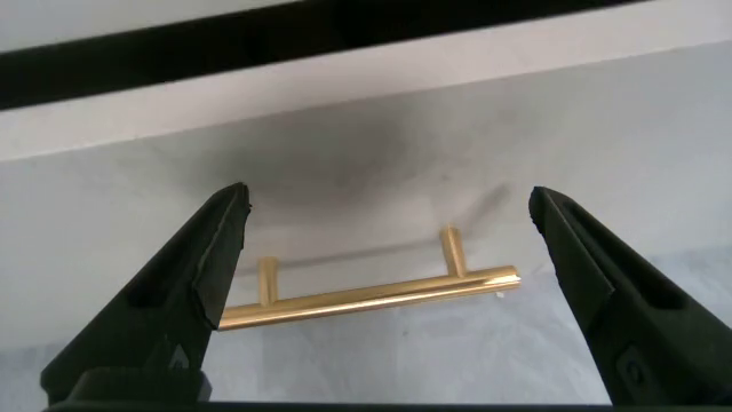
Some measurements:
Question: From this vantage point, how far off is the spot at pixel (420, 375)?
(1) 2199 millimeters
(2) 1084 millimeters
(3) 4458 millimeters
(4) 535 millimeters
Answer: (4) 535 millimeters

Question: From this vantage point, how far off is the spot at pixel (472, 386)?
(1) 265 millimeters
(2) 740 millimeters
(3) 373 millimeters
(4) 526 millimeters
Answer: (4) 526 millimeters

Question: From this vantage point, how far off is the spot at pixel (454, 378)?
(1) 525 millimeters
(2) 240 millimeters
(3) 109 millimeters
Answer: (1) 525 millimeters

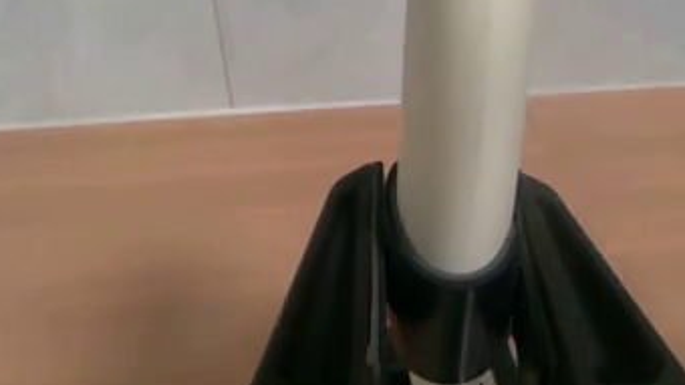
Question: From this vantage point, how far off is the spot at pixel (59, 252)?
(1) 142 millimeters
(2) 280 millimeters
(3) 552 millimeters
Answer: (3) 552 millimeters

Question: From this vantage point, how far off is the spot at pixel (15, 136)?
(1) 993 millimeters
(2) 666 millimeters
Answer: (2) 666 millimeters

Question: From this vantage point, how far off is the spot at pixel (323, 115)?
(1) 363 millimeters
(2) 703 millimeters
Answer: (2) 703 millimeters

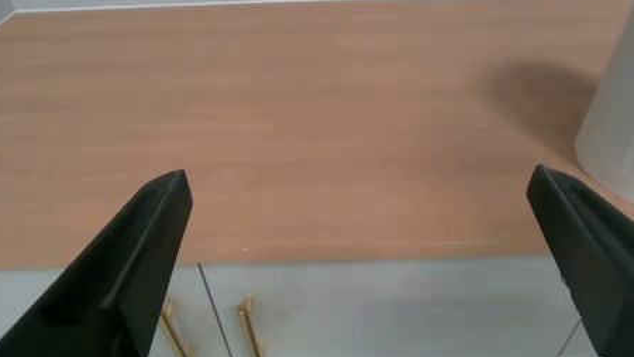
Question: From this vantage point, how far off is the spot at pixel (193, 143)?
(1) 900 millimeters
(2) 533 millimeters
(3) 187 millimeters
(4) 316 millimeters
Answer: (2) 533 millimeters

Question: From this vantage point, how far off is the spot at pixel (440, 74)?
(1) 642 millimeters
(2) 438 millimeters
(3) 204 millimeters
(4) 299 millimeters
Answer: (1) 642 millimeters

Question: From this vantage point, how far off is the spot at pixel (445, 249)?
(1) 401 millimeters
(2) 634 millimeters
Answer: (1) 401 millimeters

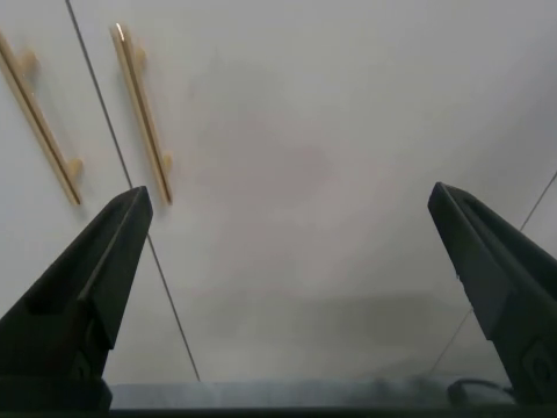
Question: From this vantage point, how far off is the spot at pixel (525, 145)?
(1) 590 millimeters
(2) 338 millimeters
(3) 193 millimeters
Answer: (2) 338 millimeters

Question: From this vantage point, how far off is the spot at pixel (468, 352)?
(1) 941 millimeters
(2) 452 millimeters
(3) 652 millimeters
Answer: (3) 652 millimeters

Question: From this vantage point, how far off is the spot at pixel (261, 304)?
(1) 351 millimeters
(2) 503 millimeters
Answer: (2) 503 millimeters

